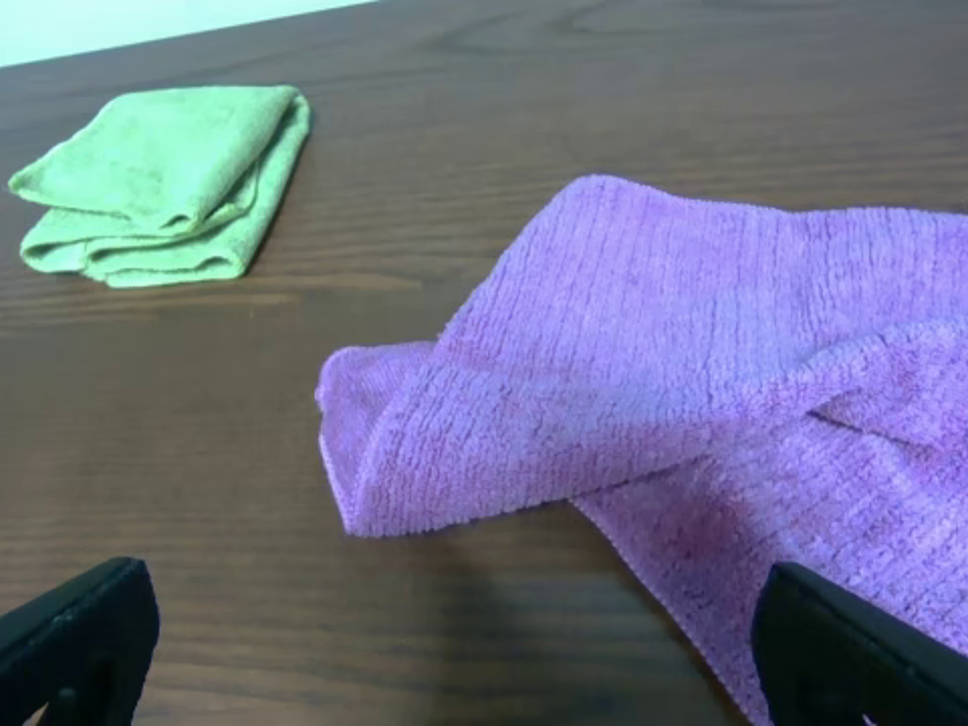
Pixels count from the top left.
How should the jaws travel relative to themselves to get to the green cloth at pixel (158, 184)?
Travel 15.9cm left, 0.3cm up and 29.2cm forward.
